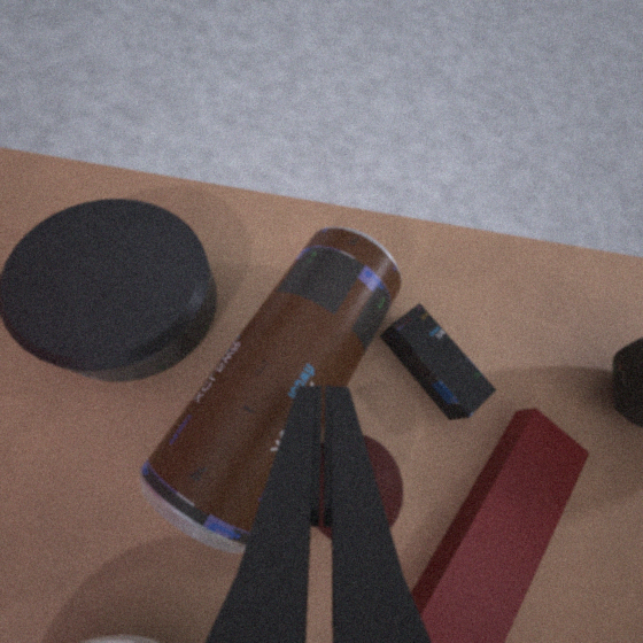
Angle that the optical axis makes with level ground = 68 deg
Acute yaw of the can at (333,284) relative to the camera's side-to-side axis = 60 deg
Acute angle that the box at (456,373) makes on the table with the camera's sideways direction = 52 deg
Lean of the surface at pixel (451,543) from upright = 0 deg
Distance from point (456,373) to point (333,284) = 8.1 cm
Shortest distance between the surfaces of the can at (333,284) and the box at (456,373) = 0.6 cm
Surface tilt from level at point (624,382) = 68 deg
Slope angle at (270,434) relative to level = 19 deg
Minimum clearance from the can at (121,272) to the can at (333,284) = 2.0 cm
